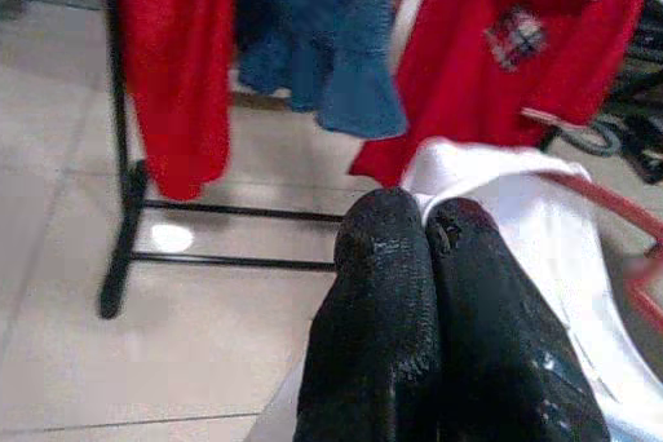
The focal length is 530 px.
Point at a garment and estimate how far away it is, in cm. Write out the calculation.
Position in the image: (522, 32)
Edge pixels: (418, 15), (622, 56)
Size in pixels = √((622 − 418)² + (56 − 15)²) = 208 px
Real size ≈ 31.1 cm
Depth = focal length × real size / size in pixels = 530 × 31.1 / 208 = 79.2 cm
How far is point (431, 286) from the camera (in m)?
0.068
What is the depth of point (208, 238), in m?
1.052
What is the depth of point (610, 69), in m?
0.728
